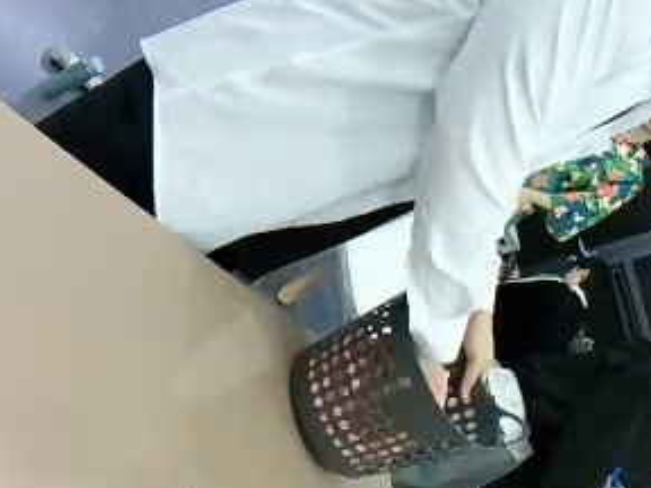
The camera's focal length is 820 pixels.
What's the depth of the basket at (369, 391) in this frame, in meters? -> 0.989 m
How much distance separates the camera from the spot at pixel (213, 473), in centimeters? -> 83.3 cm
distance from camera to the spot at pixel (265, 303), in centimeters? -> 107.0 cm
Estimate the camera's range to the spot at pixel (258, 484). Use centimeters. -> 91.1 cm
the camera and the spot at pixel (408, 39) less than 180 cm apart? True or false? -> true
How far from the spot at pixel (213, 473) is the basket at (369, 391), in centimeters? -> 24.0 cm
